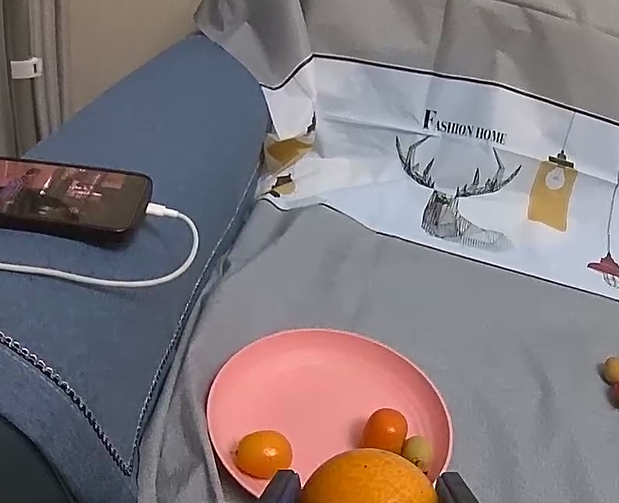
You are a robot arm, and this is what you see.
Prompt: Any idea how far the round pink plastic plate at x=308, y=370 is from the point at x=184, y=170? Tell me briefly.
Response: Somewhere around 21.5 cm.

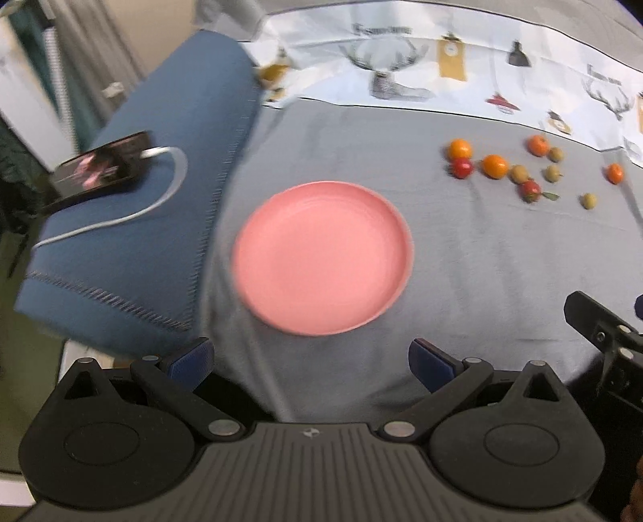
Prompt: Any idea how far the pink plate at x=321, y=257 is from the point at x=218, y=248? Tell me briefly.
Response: Somewhere around 12.5 cm.

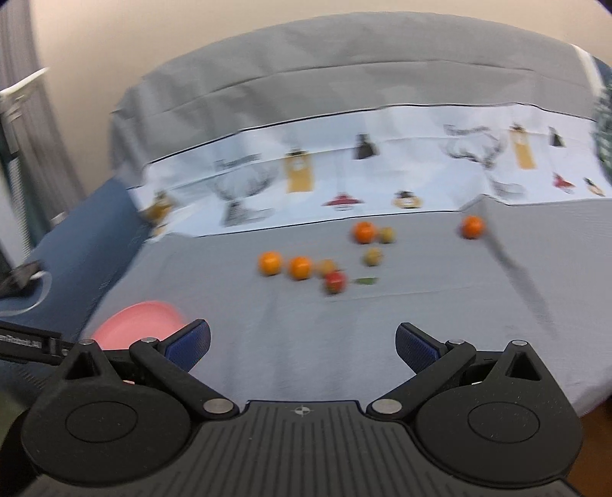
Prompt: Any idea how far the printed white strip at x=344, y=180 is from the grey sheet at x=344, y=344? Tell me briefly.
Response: Somewhere around 43.3 cm.

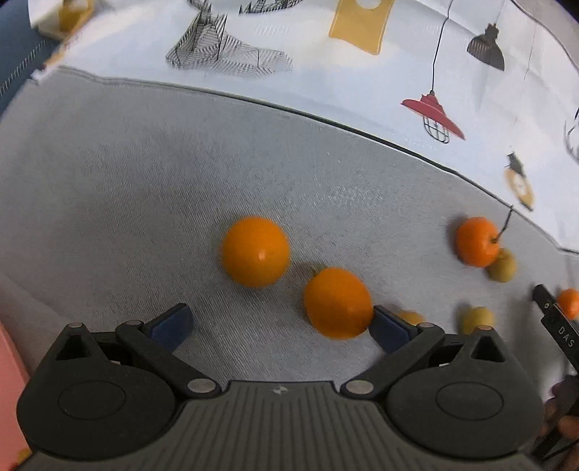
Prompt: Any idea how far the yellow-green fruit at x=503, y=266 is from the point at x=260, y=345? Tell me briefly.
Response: Somewhere around 20.3 cm.

